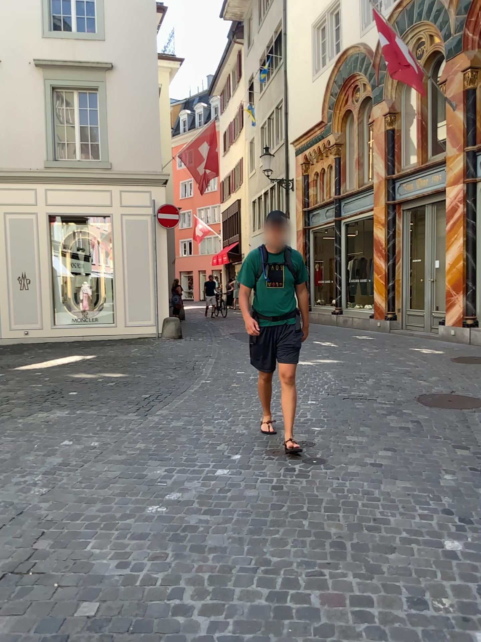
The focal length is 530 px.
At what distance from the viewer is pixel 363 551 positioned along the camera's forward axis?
2576 millimetres

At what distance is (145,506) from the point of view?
316 cm

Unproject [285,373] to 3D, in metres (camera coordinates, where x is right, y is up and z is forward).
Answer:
(0.35, -0.43, 4.24)

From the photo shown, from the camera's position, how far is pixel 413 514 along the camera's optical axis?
3.00m

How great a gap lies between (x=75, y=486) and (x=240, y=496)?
3.69 feet

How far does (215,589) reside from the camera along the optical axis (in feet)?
7.52

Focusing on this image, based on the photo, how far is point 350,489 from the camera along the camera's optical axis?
132 inches

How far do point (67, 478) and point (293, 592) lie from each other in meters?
2.00

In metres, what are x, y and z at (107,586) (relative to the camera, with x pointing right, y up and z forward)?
(-0.59, -1.18, 2.35)

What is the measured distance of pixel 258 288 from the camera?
4.27 metres

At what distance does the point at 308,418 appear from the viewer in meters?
4.95

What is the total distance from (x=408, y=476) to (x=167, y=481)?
5.27 feet

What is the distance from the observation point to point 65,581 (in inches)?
95.0

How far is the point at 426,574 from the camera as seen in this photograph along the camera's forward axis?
7.83ft

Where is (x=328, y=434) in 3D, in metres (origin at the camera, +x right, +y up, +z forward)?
(0.73, -0.97, 4.51)

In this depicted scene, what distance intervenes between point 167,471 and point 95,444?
973 mm
